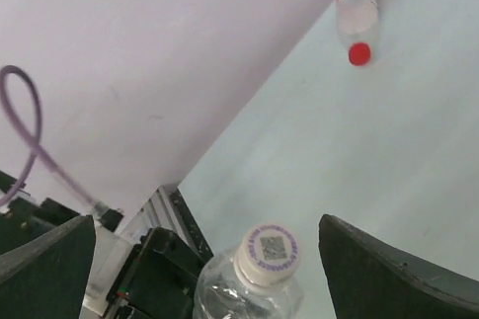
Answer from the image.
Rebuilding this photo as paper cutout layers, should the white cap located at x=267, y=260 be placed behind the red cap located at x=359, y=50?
No

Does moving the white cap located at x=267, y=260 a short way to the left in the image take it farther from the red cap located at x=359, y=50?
Yes

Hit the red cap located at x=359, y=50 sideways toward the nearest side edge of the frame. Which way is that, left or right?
Right

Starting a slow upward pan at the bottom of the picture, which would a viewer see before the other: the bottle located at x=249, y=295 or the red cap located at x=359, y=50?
The bottle

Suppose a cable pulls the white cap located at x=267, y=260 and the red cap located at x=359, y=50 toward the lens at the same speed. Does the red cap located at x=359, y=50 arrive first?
No

